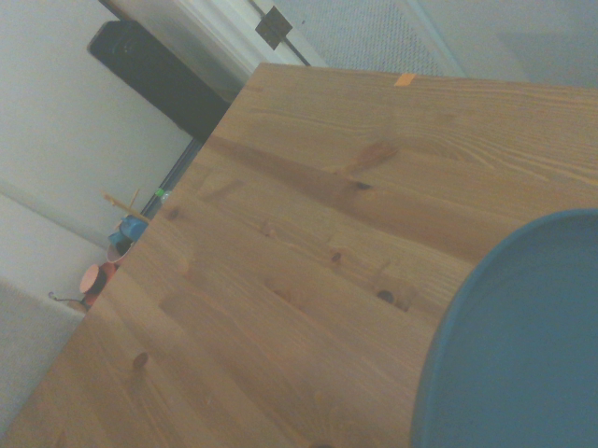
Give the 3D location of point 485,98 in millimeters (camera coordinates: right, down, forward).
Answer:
(171, -121, 514)

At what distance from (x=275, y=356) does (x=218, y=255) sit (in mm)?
182

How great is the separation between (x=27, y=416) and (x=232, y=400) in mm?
387

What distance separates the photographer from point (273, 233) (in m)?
0.617

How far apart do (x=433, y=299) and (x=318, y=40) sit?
209.9 centimetres

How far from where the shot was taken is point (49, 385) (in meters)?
0.764

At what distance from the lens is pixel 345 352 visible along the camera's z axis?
472mm

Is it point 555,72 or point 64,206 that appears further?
point 64,206

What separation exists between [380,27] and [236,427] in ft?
6.185

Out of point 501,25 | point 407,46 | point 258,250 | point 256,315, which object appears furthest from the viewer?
point 407,46

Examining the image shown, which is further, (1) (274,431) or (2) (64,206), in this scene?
(2) (64,206)

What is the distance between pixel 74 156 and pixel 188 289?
1851 millimetres

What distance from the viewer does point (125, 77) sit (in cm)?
205.1

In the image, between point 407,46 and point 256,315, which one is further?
point 407,46

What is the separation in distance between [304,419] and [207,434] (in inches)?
4.45

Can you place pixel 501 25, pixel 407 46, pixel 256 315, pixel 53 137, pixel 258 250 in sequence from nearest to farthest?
pixel 256 315
pixel 258 250
pixel 501 25
pixel 407 46
pixel 53 137

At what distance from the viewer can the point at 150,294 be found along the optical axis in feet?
2.352

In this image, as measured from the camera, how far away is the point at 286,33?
2.023 m

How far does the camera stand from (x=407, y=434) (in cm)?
40.1

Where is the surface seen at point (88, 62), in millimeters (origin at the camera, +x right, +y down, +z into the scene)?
(-811, -663, 2223)

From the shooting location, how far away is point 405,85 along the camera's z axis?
1.963 feet

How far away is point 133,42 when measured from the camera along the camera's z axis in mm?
2001

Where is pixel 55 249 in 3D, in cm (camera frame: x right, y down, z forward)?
(-101.2, 7.6, 239.6)
